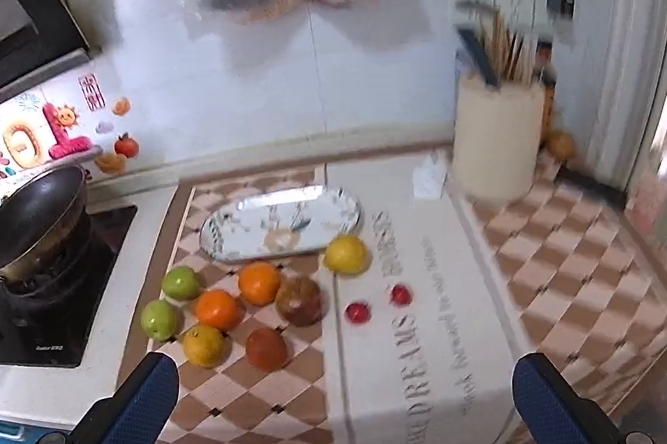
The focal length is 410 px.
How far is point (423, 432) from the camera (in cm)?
49.5
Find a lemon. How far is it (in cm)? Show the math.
Pixel: (346, 254)
Opposite edges: (325, 251), (368, 257)
Apparent size = √((368 − 325)² + (257 − 251)²) = 43 px
True size ≈ 6.3 cm
Distance = focal length × true size ÷ apparent size = 410 × 6.3 ÷ 43 = 60.1 cm
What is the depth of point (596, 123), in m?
0.738
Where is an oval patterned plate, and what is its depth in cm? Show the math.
Pixel: (288, 222)
Opposite edges: (200, 236), (360, 211)
Apparent size = √((360 − 200)² + (236 − 211)²) = 162 px
True size ≈ 28.1 cm
Distance = focal length × true size ÷ apparent size = 410 × 28.1 ÷ 162 = 71.1 cm
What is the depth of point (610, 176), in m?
0.772
